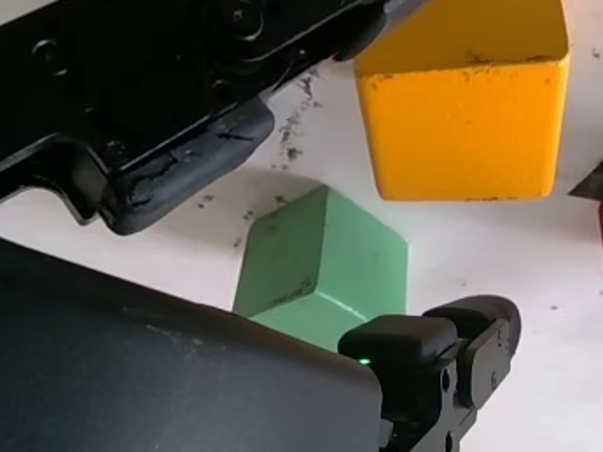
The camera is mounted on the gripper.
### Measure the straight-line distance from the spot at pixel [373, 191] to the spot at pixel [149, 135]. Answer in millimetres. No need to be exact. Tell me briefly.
Around 184 millimetres.

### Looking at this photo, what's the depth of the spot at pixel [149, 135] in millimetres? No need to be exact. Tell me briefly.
Close to 86 millimetres.

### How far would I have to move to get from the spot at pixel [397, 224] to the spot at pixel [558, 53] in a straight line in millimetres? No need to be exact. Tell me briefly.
Close to 139 millimetres.

